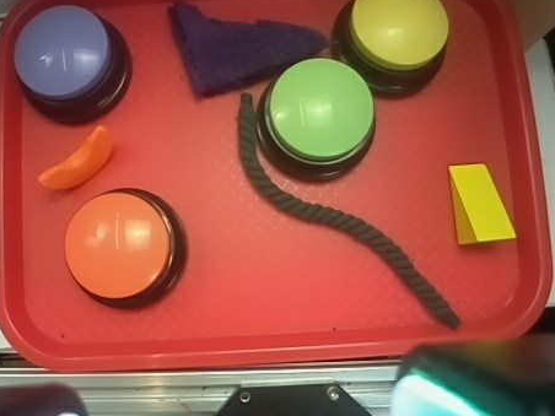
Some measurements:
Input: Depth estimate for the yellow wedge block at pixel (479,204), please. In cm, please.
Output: I'd estimate 29.5 centimetres.
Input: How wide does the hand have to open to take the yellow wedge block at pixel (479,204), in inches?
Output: It measures about 1.4 inches.
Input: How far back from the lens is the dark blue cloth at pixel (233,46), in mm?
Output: The depth is 305 millimetres.
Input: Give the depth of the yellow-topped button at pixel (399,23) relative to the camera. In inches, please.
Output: Around 10.9 inches.
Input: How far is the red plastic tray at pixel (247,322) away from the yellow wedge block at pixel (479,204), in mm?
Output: About 194 millimetres apart.
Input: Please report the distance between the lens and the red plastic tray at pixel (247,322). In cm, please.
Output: Approximately 30.7 centimetres.
